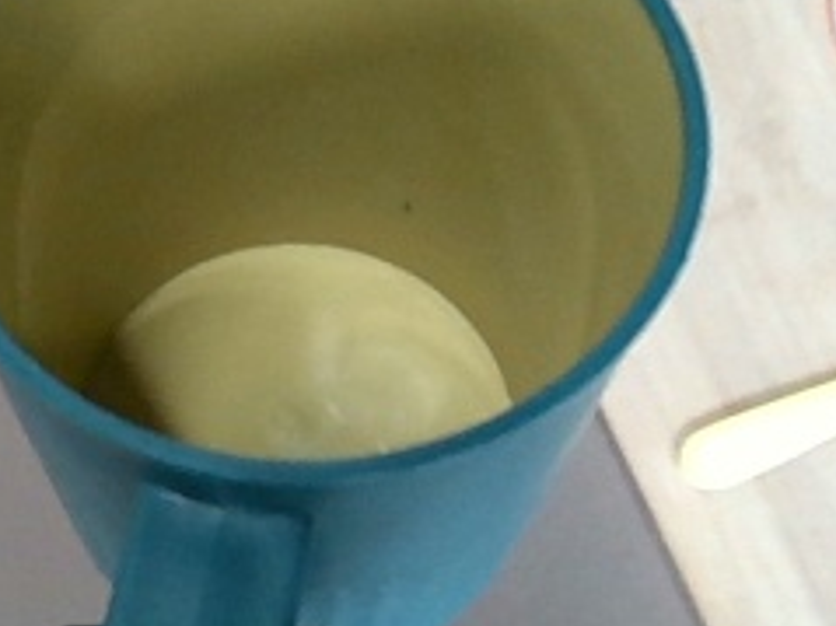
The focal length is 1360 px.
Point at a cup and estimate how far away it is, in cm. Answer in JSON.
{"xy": [316, 138], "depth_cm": 20.0}
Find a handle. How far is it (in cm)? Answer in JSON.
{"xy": [767, 435], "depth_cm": 44.5}
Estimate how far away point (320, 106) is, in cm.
19.4
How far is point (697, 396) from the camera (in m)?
0.45
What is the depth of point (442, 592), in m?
0.16
